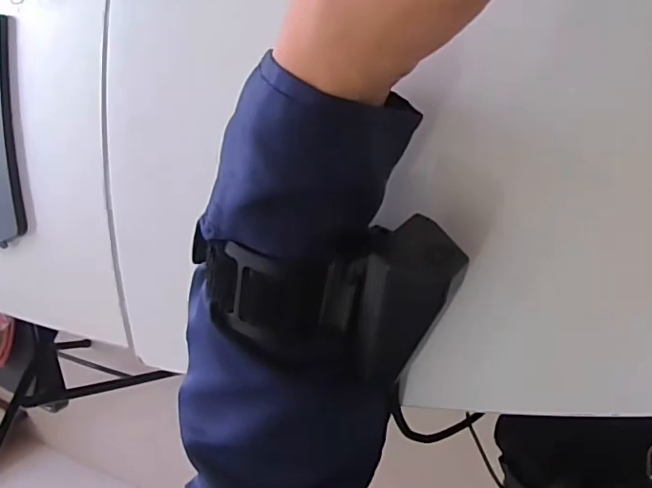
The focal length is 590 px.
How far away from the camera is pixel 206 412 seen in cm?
24.4

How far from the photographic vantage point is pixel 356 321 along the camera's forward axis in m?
0.221

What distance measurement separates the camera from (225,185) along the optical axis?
0.199 metres

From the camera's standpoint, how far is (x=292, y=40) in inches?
6.58

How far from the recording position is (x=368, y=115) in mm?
189

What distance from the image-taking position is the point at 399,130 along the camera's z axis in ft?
0.680

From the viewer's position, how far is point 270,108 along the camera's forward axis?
0.584 feet

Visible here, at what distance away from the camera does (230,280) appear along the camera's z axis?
212mm
